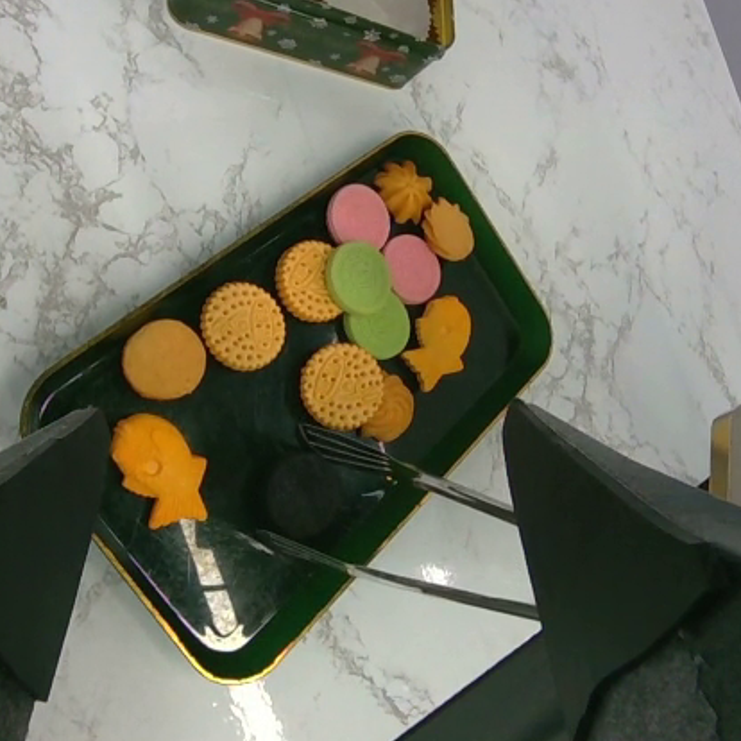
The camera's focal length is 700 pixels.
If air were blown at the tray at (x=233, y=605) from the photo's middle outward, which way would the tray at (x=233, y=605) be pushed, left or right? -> left
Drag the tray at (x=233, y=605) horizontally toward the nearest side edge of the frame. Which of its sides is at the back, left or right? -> right
